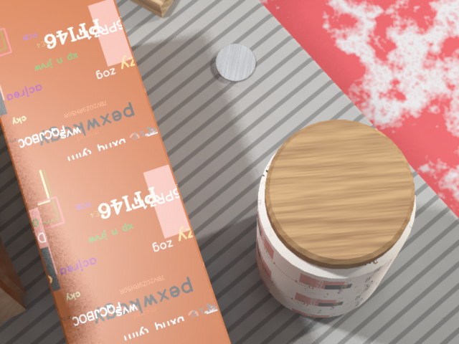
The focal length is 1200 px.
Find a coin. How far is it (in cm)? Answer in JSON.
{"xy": [235, 62], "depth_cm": 69.1}
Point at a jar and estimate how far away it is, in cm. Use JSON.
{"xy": [332, 216], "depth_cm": 51.8}
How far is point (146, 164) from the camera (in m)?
0.512
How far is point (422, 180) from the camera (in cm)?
67.4
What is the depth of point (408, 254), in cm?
66.3
